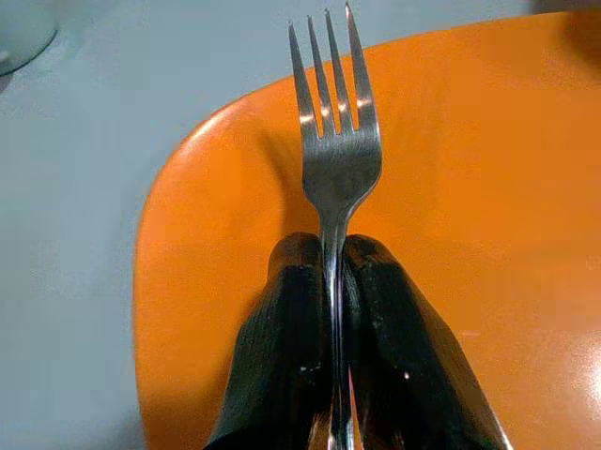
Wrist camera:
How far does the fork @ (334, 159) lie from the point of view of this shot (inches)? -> about 4.4 in
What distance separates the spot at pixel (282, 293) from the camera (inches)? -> about 2.8 in
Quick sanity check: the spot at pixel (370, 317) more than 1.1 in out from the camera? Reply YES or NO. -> YES
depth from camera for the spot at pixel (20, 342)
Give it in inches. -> about 5.2 in
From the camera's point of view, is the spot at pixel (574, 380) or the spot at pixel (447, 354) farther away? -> the spot at pixel (574, 380)
